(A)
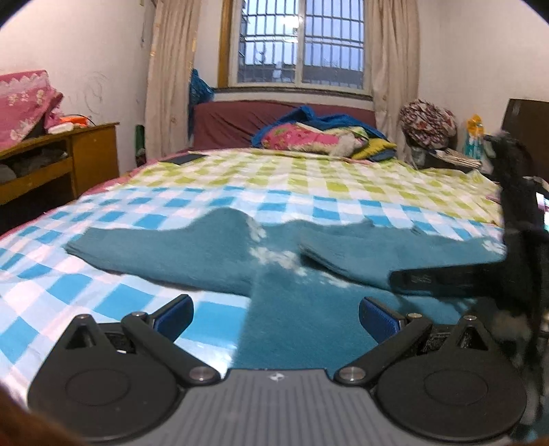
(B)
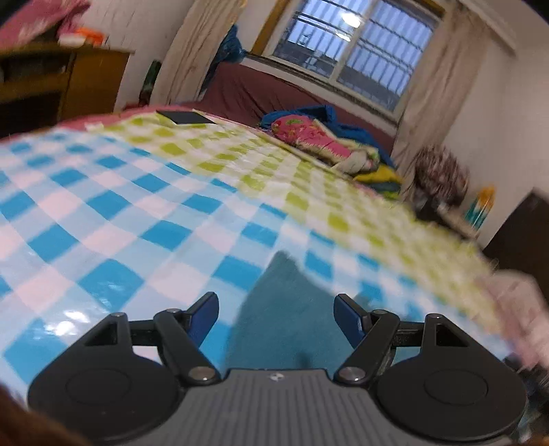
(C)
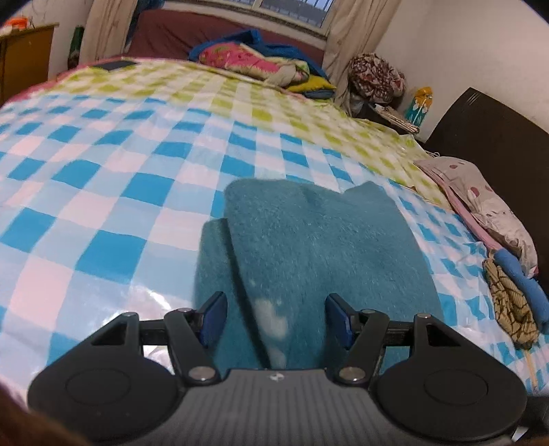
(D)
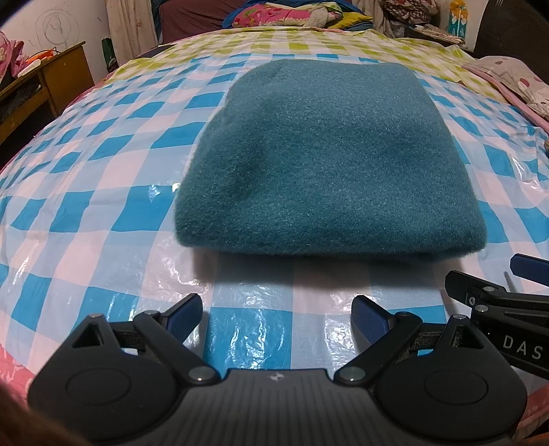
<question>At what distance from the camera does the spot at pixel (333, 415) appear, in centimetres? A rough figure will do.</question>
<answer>5 centimetres.</answer>
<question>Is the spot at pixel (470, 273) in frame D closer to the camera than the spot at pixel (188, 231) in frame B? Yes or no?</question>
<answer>Yes.</answer>
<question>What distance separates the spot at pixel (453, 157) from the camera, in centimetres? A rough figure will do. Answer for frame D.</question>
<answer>15 centimetres.</answer>
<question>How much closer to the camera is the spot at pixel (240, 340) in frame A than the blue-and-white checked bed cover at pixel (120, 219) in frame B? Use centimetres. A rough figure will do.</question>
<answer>12 centimetres.</answer>
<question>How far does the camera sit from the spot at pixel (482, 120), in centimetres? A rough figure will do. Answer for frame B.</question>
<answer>155 centimetres.</answer>
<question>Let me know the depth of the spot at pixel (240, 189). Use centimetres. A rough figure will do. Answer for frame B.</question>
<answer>53 centimetres.</answer>
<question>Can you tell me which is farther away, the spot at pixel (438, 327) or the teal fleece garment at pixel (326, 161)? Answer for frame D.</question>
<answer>The teal fleece garment at pixel (326, 161).</answer>
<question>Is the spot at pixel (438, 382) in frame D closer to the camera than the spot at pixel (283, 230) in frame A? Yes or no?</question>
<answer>Yes.</answer>
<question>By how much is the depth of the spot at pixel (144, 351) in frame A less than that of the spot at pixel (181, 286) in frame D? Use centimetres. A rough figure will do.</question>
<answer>11 centimetres.</answer>
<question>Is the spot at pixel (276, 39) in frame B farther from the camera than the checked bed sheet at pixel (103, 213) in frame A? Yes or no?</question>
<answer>Yes.</answer>
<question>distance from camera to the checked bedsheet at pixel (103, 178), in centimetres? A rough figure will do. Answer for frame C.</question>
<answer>26 centimetres.</answer>
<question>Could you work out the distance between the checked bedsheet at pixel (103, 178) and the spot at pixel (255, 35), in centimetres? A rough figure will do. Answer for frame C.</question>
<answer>181 centimetres.</answer>
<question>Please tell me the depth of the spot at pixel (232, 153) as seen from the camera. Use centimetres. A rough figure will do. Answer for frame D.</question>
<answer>16 centimetres.</answer>
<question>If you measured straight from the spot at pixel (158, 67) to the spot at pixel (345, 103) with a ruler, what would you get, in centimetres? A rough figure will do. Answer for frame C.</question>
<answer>156 centimetres.</answer>
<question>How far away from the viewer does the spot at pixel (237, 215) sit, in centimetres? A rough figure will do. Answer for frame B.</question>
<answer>44 centimetres.</answer>
